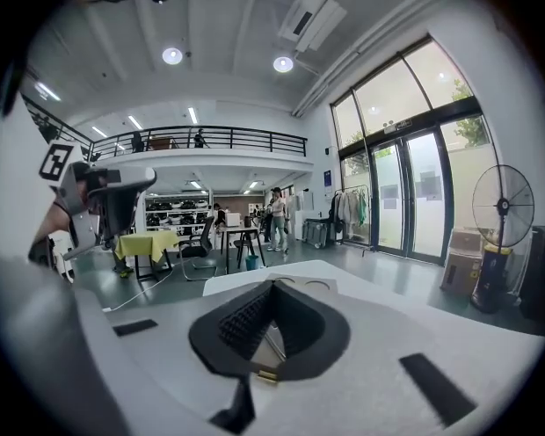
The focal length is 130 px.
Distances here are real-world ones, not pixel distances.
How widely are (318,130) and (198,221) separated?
4.70m

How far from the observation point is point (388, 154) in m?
2.15

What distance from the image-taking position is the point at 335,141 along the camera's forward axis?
131.36 inches

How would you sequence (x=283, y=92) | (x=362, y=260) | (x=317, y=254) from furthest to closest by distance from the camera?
(x=283, y=92) → (x=317, y=254) → (x=362, y=260)

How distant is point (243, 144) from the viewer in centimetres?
372.5

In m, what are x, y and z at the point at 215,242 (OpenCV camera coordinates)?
(-1.736, 0.747, 3.843)

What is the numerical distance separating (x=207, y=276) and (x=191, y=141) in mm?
3757

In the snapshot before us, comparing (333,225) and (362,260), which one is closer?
(362,260)

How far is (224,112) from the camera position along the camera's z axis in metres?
3.56

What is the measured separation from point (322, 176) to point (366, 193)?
1.55m

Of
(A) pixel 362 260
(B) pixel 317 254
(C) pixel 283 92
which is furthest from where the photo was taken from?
(C) pixel 283 92

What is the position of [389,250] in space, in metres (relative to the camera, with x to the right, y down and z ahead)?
(2.557, 0.734, 2.296)

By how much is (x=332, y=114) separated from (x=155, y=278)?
5.89 meters

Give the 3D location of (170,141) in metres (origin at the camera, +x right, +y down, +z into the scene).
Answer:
(-3.109, -2.291, 3.064)

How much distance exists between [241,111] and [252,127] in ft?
2.48

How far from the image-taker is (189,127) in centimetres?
310.5

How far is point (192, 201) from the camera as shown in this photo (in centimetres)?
336.6

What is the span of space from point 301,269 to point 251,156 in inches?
143.83

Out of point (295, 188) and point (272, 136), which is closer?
point (272, 136)

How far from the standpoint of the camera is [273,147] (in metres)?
4.08

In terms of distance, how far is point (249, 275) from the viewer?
0.55 m

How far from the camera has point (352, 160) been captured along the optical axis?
120.01 inches
